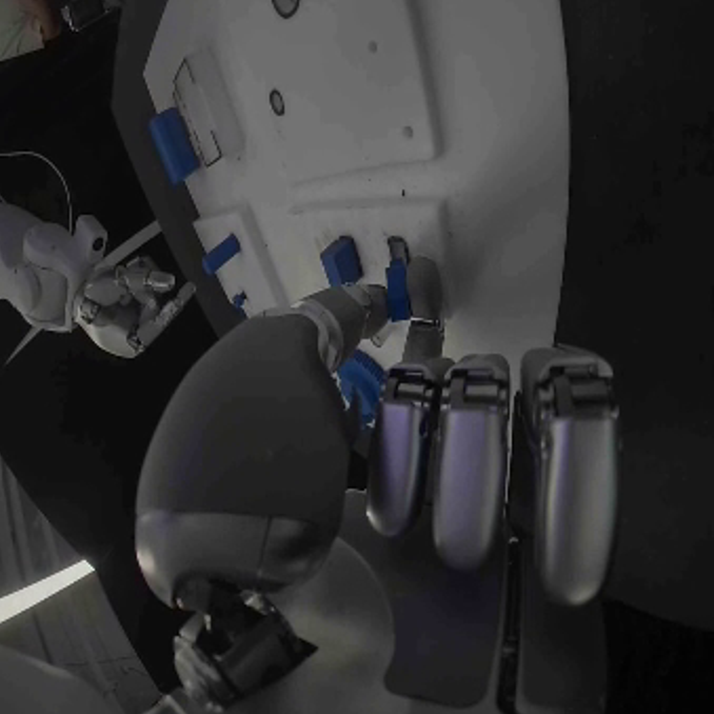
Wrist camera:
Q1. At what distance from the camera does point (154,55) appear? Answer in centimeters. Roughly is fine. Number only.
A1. 20

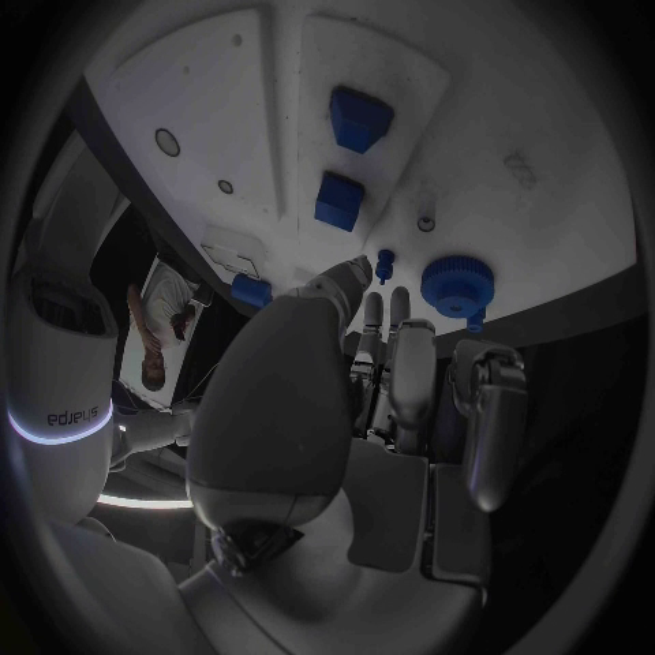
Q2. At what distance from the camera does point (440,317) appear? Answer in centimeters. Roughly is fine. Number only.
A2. 20

